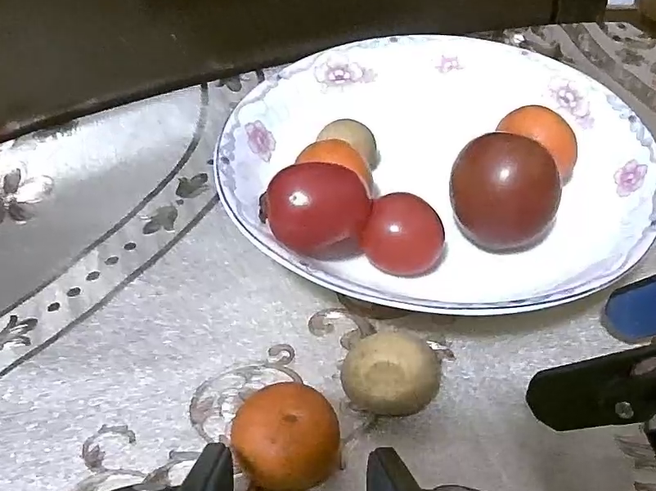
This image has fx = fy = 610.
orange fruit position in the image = (288, 439)
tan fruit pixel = (393, 371)
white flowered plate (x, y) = (460, 78)
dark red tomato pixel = (505, 191)
